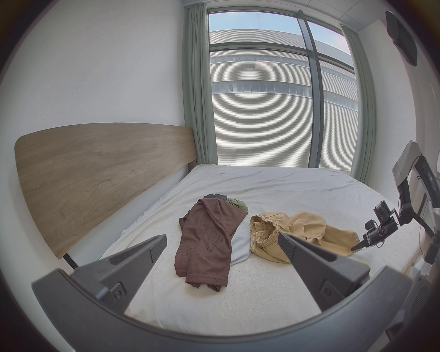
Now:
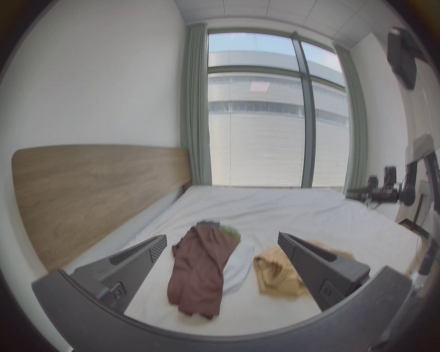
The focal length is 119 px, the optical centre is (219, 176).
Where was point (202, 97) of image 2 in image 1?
[204, 76]
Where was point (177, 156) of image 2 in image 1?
[181, 135]
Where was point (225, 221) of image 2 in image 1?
[232, 195]
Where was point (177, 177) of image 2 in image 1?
[182, 155]
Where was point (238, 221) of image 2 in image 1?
[245, 196]
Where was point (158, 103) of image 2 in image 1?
[160, 82]
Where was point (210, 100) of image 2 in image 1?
[212, 80]
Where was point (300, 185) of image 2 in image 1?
[307, 166]
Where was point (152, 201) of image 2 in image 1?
[159, 178]
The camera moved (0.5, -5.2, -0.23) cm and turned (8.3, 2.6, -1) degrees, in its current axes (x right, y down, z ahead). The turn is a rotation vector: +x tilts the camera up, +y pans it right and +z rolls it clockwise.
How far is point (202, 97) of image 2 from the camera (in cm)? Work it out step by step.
Same point in image 1: (204, 76)
Lens distortion: too large to triangulate
Depth by eye ≈ 124.9 cm
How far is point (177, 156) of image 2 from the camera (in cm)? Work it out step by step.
Same point in image 1: (181, 135)
Lens distortion: small
Corrected for the turn = (181, 135) rotated by (-8.3, -2.6, 1) degrees = (177, 152)
Shift in y = 152 − 156 = -4 px, too small to triangulate
Depth by eye ≈ 115.1 cm
